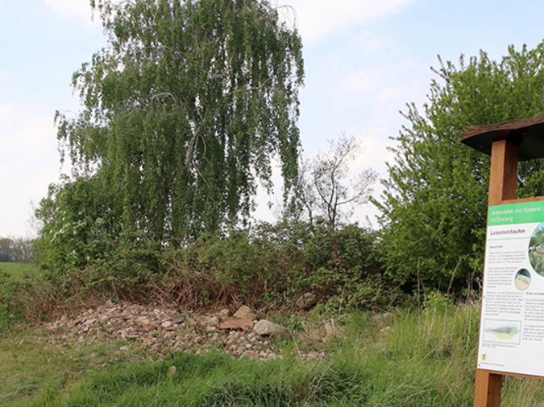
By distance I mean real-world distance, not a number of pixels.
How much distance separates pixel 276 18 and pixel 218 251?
913 cm

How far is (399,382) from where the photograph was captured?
467 centimetres

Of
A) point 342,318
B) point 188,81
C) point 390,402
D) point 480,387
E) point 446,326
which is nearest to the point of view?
point 480,387

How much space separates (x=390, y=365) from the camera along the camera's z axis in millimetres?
5102

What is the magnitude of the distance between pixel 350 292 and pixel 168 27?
9788 millimetres

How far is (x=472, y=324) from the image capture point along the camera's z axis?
20.2ft

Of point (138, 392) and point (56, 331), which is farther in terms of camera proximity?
point (56, 331)

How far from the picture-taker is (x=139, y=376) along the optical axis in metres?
5.30

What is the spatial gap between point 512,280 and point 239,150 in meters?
13.0

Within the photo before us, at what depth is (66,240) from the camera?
13.8 metres

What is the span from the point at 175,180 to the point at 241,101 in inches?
108

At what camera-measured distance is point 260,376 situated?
4941mm

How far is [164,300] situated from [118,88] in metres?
7.40

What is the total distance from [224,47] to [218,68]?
59cm

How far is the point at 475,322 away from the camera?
620cm

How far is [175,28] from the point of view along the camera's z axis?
1601 centimetres

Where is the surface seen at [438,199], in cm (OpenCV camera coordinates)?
(264, -7, 946)

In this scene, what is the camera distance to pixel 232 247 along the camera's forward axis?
10753mm

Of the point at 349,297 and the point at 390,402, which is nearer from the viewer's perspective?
the point at 390,402

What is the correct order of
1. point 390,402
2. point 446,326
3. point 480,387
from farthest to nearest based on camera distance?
point 446,326, point 390,402, point 480,387

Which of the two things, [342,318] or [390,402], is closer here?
[390,402]

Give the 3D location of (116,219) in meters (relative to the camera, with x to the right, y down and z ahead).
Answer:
(-3.96, 0.42, 15.14)

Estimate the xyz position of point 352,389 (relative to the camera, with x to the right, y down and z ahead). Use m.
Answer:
(0.63, 1.46, 4.67)
